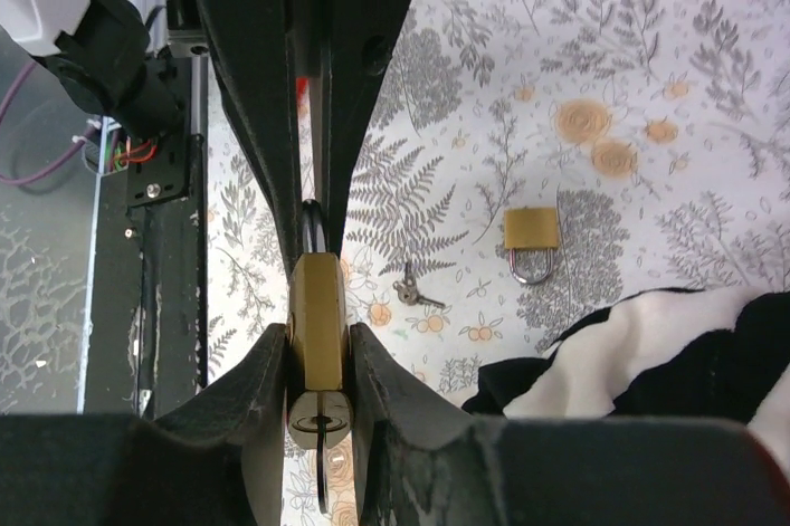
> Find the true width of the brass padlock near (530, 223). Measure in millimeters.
37 mm
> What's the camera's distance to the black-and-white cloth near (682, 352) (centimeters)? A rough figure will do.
24 cm
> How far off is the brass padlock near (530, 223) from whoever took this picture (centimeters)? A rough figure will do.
36 cm
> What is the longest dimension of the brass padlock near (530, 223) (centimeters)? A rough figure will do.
6 cm
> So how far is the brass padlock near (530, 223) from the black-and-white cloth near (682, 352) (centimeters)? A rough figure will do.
14 cm
